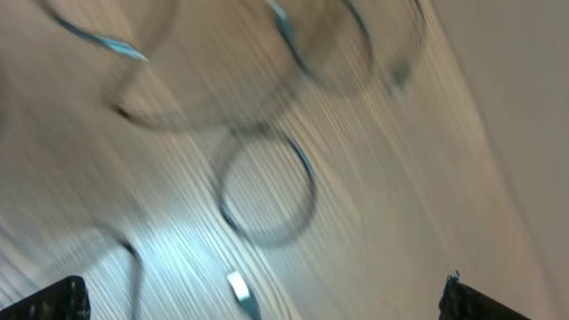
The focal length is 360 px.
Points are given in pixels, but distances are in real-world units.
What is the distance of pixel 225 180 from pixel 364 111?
0.189 meters

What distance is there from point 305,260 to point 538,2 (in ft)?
1.244

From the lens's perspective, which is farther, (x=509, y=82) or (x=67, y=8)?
(x=509, y=82)

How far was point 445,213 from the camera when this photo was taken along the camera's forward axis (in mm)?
486

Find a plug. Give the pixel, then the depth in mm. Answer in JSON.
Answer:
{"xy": [237, 286], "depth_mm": 349}

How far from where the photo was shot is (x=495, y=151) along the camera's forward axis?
537mm

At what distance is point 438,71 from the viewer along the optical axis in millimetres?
495

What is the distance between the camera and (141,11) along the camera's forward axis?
324 millimetres

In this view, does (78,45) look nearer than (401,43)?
Yes

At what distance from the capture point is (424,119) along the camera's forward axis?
0.477 metres

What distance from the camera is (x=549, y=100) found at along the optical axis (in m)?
0.453

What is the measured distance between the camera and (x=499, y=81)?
48.8cm

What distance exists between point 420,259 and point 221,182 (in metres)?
0.278

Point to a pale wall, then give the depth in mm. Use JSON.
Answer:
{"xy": [559, 102], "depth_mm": 447}

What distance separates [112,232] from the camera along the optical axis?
11.87 inches

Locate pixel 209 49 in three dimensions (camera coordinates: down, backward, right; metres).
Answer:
(-0.106, -0.351, -0.073)

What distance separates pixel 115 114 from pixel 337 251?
0.266 metres

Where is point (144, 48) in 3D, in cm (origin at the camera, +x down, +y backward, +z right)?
(-10.0, -32.3, -12.6)

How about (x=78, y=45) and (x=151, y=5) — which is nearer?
(x=78, y=45)
